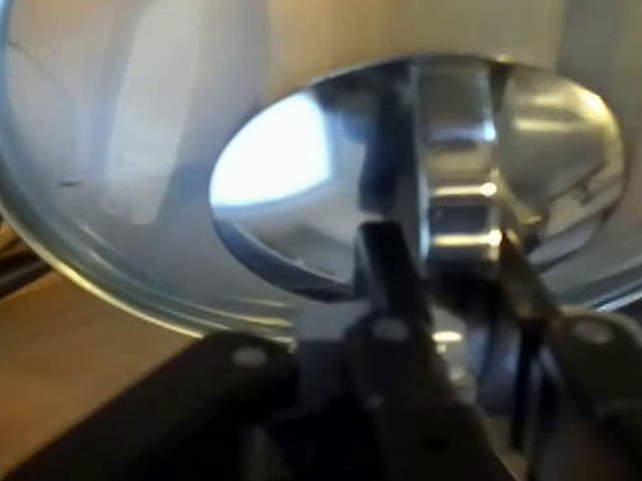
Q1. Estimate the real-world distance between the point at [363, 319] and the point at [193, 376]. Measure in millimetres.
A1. 28 mm

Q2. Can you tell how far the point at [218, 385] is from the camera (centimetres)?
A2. 11.3 cm

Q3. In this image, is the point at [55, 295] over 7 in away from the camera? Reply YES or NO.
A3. YES

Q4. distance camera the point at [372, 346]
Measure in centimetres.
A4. 12.5 cm

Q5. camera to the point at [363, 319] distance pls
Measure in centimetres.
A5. 13.4 cm

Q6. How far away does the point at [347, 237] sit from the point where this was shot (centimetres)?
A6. 18.7 cm

